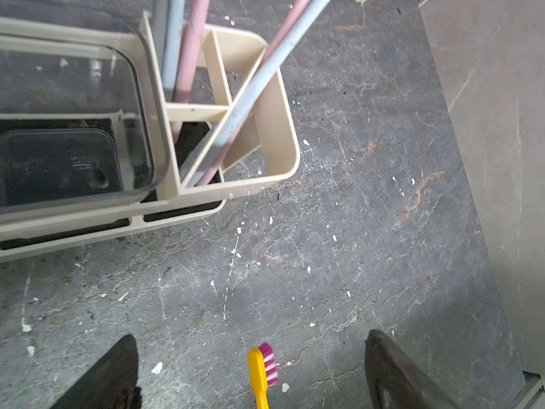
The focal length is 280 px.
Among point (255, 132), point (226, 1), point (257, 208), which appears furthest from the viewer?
point (226, 1)

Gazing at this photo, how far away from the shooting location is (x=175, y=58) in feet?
0.429

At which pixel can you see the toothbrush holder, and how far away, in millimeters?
(280,133), 168 millimeters

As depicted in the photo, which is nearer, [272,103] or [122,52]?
[122,52]

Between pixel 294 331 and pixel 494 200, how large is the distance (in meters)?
0.514

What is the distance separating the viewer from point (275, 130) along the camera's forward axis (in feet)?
0.560

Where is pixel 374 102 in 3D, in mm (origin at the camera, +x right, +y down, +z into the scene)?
(149, -141, 425)

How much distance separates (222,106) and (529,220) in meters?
0.623

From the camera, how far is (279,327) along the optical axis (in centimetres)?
26.1

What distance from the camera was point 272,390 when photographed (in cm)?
24.5

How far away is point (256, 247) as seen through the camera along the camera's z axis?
0.862 feet

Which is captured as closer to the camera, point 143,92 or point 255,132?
point 143,92

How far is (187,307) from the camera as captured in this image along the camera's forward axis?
0.714 feet

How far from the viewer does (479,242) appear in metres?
0.517

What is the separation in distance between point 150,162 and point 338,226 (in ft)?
0.804

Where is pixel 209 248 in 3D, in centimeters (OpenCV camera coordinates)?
(-5.4, 3.4, 23.6)

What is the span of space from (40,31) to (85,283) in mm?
140

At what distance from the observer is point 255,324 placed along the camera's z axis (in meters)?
0.247
